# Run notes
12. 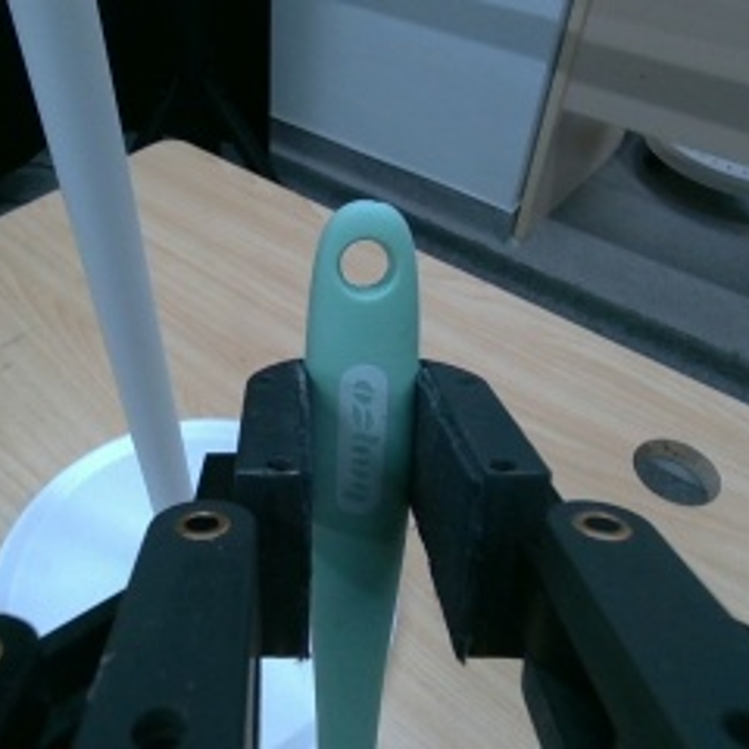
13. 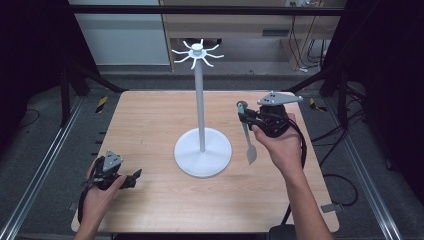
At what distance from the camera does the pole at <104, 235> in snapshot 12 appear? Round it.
0.18 meters

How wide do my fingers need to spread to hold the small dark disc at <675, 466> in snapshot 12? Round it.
0.05 meters

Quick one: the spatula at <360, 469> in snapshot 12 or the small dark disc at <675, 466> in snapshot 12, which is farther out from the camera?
the small dark disc

